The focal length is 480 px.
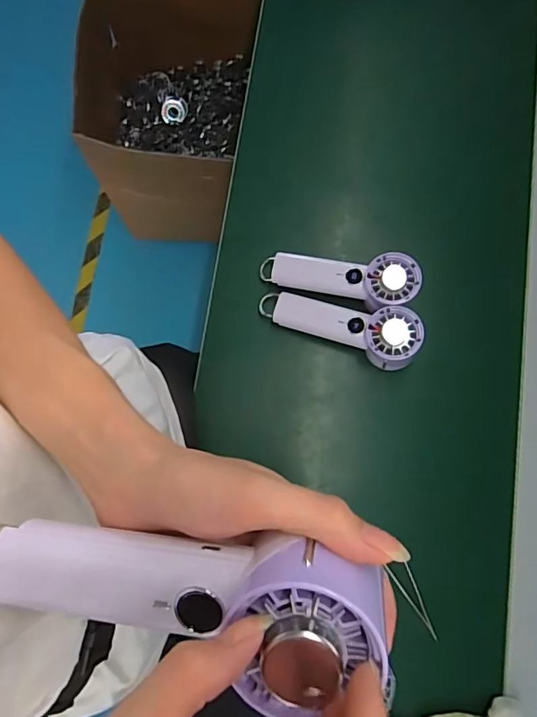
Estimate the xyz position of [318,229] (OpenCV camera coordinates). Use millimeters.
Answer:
(65, -169, 636)

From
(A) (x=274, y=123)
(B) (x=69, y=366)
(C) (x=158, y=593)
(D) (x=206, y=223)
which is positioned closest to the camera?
(C) (x=158, y=593)

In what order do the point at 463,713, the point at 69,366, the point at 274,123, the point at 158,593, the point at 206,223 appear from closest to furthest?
the point at 158,593, the point at 69,366, the point at 463,713, the point at 274,123, the point at 206,223

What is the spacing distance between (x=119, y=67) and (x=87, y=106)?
13.2 cm

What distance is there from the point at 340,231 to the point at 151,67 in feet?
3.012

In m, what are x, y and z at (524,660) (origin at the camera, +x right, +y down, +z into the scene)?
(0.282, 0.333, 0.532)

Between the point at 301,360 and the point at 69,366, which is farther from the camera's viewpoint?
the point at 301,360

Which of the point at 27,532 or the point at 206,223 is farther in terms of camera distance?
the point at 206,223

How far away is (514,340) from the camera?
0.614 m

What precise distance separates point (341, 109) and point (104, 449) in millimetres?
599

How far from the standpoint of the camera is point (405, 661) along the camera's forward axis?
535 mm

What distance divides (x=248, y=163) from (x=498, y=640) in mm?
651

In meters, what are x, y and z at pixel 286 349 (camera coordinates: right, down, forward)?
(0.022, -0.011, 0.600)

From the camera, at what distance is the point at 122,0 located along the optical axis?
1058 millimetres

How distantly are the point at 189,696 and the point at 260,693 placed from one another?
0.163 ft

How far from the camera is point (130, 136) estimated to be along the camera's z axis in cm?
125.2

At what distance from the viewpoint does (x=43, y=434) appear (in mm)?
252

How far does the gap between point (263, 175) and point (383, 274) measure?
21.9 cm

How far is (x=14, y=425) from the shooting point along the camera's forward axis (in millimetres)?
258

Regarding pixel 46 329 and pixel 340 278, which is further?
pixel 340 278

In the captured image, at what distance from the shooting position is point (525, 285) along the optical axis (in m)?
0.639

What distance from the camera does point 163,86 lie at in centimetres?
128.8

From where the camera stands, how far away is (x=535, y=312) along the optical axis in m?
0.634
